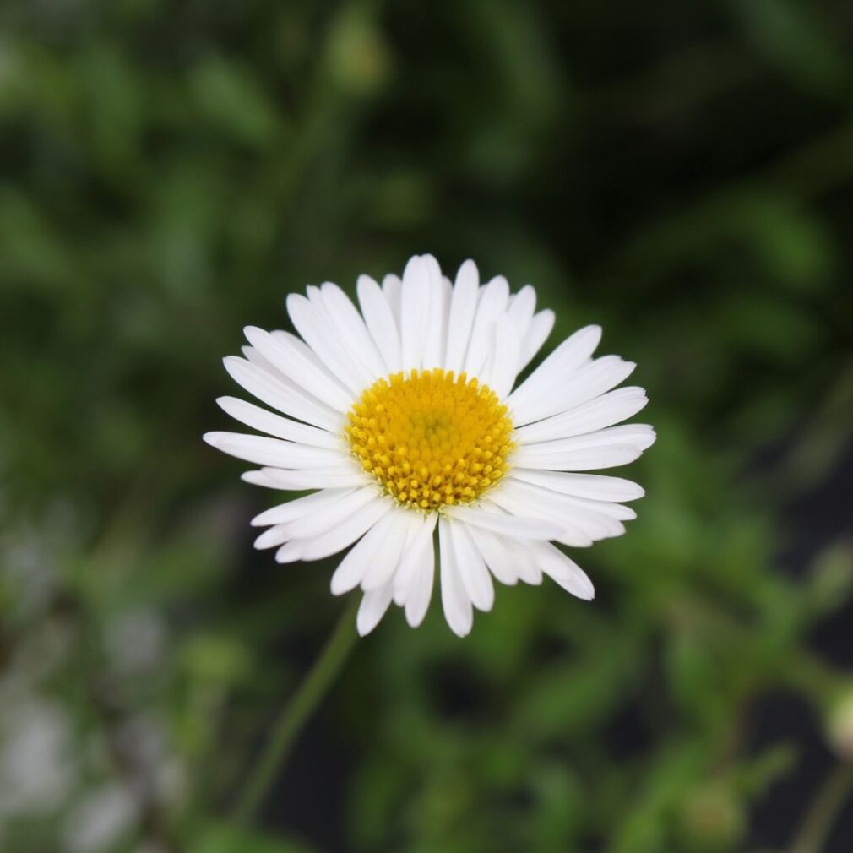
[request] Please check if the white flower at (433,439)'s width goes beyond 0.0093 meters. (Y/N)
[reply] Y.
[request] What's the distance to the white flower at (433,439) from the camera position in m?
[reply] About 0.08 meters.
